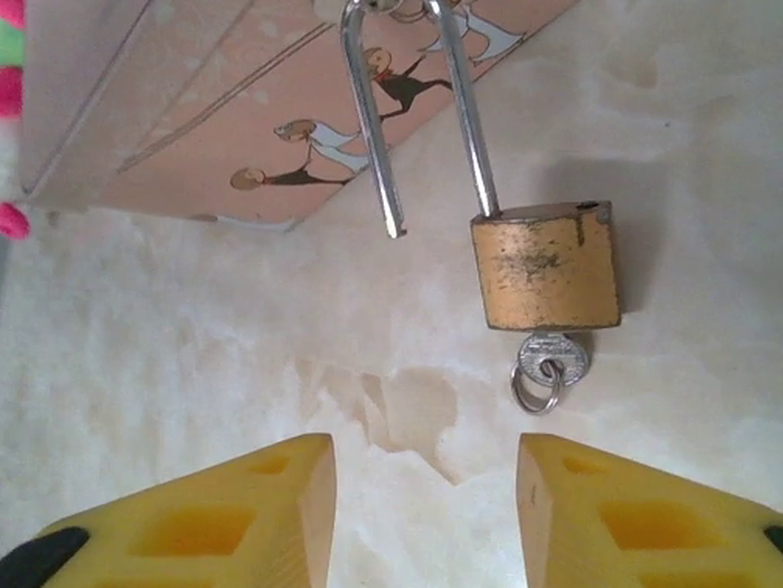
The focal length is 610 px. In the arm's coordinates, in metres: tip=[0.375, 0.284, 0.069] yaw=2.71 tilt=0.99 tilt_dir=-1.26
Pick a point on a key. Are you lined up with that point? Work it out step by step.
Key: at (550, 358)
Going straight down, the gripper lands at: (613, 434)
Gap right in the image ≈ -0.014 m
Gap up in the image ≈ 0.017 m
Image right, in the arm's axes = (cos(yaw), sin(yaw)) = (cos(2.71), sin(2.71)) = (-0.908, 0.418)
Image up, in the arm's axes = (-sin(yaw), cos(yaw)) = (-0.418, -0.908)
Move = gap right × image right + gap up × image up = -0.014 × (-0.908, 0.418) + 0.017 × (-0.418, -0.908) = (0.006, -0.021) m
New position = tip + move = (0.375, 0.284) + (0.006, -0.021) = (0.381, 0.263) m
Distance to move = √(0.006² + (-0.021)²) = 0.022 m
Lined up (within 0.02 m)? 0.022 ≥ 0.02, so no
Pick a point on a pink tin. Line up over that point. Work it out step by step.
Pink tin: at (238, 58)
Going straight down, the gripper lands at: (613, 434)
Gap right in the image ≈ -0.049 m
Gap up in the image ≈ 0.083 m
Image right, in the arm's axes = (cos(yaw), sin(yaw)) = (cos(2.71), sin(2.71)) = (-0.908, 0.418)
Image up, in the arm's axes = (-sin(yaw), cos(yaw)) = (-0.418, -0.908)
Move = gap right × image right + gap up × image up = -0.049 × (-0.908, 0.418) + 0.083 × (-0.418, -0.908) = (0.010, -0.096) m
New position = tip + move = (0.375, 0.284) + (0.010, -0.096) = (0.385, 0.188) m
Distance to move = √(0.010² + (-0.096)²) = 0.097 m
Lined up to begin with (within 0.02 m)? 0.097 ≥ 0.02, so no
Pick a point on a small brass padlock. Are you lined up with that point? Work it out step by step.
Small brass padlock: at (547, 271)
Going straight down, the gripper lands at: (613, 434)
Gap right in the image ≈ -0.002 m
Gap up in the image ≈ 0.035 m
Image right, in the arm's axes = (cos(yaw), sin(yaw)) = (cos(2.71), sin(2.71)) = (-0.908, 0.418)
Image up, in the arm's axes = (-sin(yaw), cos(yaw)) = (-0.418, -0.908)
Move = gap right × image right + gap up × image up = -0.002 × (-0.908, 0.418) + 0.035 × (-0.418, -0.908) = (-0.013, -0.033) m
New position = tip + move = (0.375, 0.284) + (-0.013, -0.033) = (0.362, 0.251) m
Distance to move = √((-0.013)² + (-0.033)²) = 0.035 m
Lined up (within 0.02 m)? 0.035 ≥ 0.02, so no
